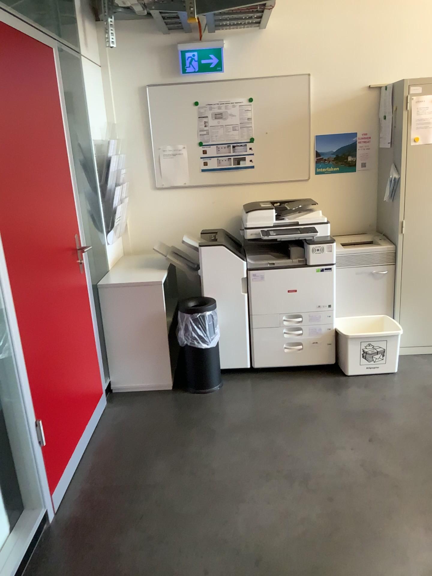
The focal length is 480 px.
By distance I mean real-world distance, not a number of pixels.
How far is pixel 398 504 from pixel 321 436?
57cm

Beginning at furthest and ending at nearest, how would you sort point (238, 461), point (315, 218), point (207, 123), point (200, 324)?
point (207, 123), point (315, 218), point (200, 324), point (238, 461)

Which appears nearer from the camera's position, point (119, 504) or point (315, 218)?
point (119, 504)

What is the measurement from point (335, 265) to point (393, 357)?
29.3 inches

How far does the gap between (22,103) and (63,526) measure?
1.86 meters

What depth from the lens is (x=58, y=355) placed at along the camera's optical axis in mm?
2359

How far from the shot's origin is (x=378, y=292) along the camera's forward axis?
3.44 meters

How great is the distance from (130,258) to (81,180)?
91 cm

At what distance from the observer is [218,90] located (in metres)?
3.51

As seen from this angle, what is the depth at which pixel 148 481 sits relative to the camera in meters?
2.35

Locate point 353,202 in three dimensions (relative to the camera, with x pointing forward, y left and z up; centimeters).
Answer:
(373, -108, 62)

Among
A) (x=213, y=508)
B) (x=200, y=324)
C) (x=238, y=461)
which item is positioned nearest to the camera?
(x=213, y=508)

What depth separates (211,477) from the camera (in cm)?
235

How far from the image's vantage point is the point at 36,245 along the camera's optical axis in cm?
215

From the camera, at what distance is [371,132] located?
3576mm

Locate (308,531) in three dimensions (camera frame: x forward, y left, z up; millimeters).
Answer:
(1994, -389, -1041)

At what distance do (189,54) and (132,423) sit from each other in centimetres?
257

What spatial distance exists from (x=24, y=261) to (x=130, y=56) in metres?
2.13

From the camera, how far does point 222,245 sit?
3.25m

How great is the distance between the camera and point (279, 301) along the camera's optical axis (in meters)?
3.24

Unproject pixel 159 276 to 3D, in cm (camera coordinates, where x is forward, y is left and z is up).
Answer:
(308, 36, 3)

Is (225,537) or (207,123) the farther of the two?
(207,123)

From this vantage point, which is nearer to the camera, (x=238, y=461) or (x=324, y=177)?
(x=238, y=461)
